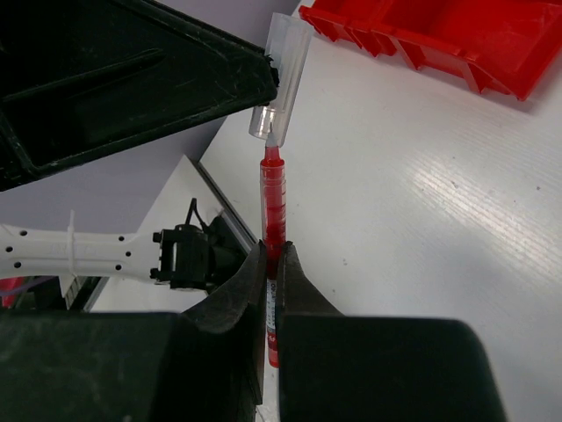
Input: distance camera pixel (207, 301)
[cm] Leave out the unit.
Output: 8.6
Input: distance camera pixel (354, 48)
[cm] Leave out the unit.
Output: 51.5
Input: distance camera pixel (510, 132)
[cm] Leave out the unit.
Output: 35.8
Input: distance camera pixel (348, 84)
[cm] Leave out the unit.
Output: 50.8
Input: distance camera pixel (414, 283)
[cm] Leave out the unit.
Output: 38.7
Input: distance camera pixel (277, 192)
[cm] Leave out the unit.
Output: 13.3
